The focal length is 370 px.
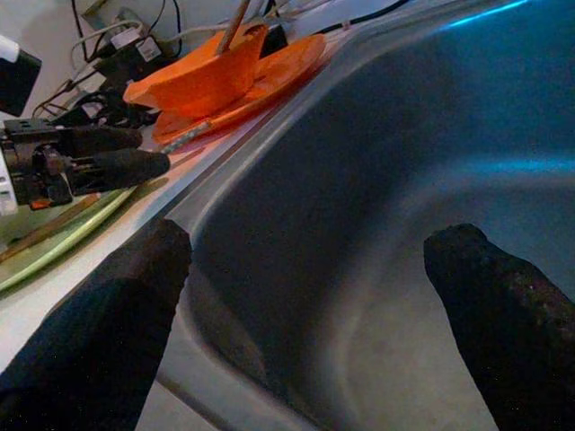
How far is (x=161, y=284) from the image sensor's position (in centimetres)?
8.0

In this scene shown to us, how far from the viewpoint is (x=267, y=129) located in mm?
303

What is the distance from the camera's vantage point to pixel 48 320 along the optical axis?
0.205ft

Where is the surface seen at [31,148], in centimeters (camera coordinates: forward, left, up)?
(23.4, 16.5, 4.0)

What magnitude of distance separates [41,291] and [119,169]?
0.325ft

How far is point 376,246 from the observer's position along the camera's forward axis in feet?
1.16

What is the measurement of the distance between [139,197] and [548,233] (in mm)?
340

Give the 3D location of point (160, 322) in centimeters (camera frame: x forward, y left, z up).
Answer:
(7.9, 2.8, -2.5)

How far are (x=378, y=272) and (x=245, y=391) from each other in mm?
242

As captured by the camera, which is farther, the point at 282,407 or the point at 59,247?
the point at 59,247

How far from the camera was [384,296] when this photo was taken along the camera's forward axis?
1.041 ft

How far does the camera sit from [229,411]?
10.9 centimetres

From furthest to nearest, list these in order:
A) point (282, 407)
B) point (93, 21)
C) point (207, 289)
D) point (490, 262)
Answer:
point (93, 21), point (207, 289), point (282, 407), point (490, 262)

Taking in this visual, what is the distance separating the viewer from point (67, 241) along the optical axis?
0.28 metres

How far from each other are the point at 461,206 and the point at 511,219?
49mm

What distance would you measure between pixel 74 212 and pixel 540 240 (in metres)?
0.39

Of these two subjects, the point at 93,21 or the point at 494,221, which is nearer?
the point at 494,221

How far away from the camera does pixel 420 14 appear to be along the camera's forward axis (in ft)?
1.19

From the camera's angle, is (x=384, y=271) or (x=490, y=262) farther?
(x=384, y=271)

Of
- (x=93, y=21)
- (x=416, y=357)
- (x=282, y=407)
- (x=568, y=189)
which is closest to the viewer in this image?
(x=282, y=407)

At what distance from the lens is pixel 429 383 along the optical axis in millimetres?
250

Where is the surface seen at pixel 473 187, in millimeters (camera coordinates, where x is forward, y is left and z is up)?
(370, -193, 24)

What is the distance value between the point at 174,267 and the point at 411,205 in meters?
0.33
